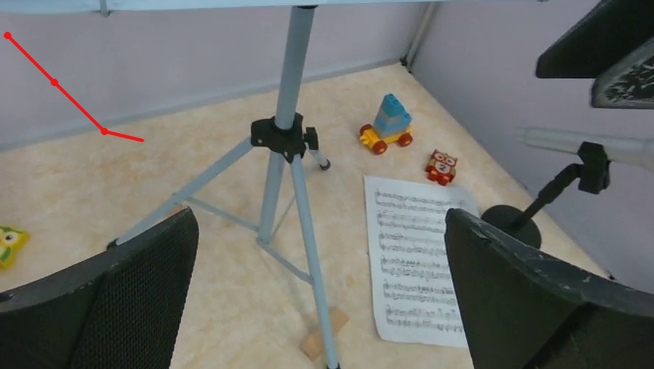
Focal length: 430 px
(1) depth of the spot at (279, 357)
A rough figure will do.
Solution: 22 inches
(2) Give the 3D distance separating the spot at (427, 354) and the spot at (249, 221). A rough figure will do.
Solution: 13 inches
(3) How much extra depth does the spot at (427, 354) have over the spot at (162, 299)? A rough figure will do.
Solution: 19 inches
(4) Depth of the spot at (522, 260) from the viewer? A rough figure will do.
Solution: 4 inches
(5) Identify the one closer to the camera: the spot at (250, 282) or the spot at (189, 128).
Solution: the spot at (250, 282)
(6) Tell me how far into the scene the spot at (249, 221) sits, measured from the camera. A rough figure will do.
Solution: 27 inches
